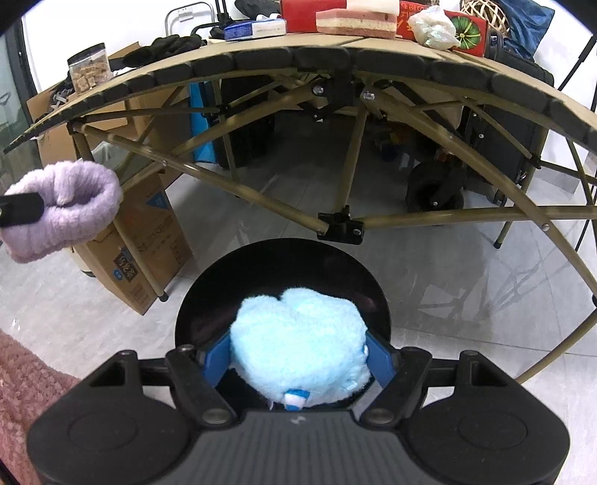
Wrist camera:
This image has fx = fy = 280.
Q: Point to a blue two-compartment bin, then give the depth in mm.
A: This image doesn't seem to have a blue two-compartment bin in it.
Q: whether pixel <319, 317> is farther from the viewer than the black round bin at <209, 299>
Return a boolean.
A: False
